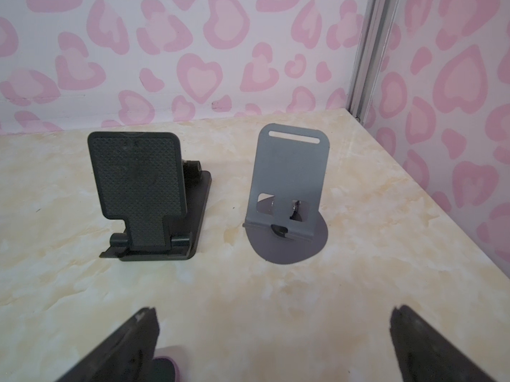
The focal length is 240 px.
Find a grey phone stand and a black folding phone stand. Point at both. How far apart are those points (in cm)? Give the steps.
Grey phone stand: at (285, 225), depth ≈ 19.9 cm
Black folding phone stand: at (154, 188), depth ≈ 19.4 cm
Offset across the image ≈ 11.0 cm
Depth offset = 19.9 − 19.4 = 0.5 cm
Distance = √(offset across the image² + depth offset²) = √(11.0² + 0.5²) = 11.0 cm
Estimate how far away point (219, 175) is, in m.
0.308
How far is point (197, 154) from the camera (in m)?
0.340
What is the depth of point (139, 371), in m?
0.085
